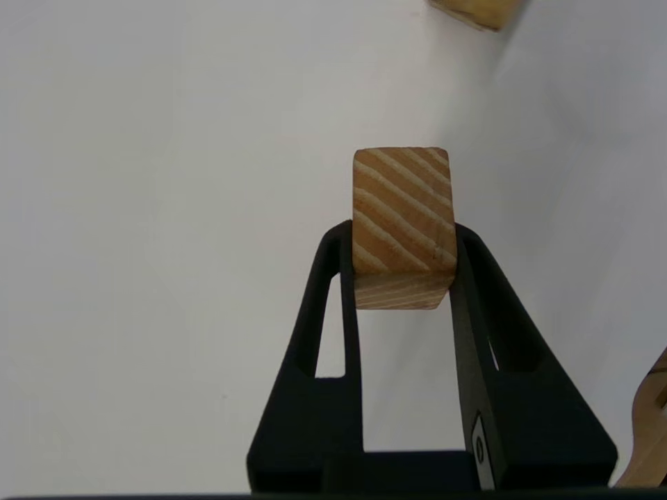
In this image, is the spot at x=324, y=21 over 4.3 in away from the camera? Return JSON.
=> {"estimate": true}
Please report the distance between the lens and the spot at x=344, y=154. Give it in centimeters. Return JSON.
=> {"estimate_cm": 23.3}
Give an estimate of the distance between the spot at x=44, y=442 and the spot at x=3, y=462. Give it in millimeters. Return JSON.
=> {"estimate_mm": 52}
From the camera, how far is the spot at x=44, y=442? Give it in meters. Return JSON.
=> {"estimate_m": 0.360}
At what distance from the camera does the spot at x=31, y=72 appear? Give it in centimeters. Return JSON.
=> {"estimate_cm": 25.7}
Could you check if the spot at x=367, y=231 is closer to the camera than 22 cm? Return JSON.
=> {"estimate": true}
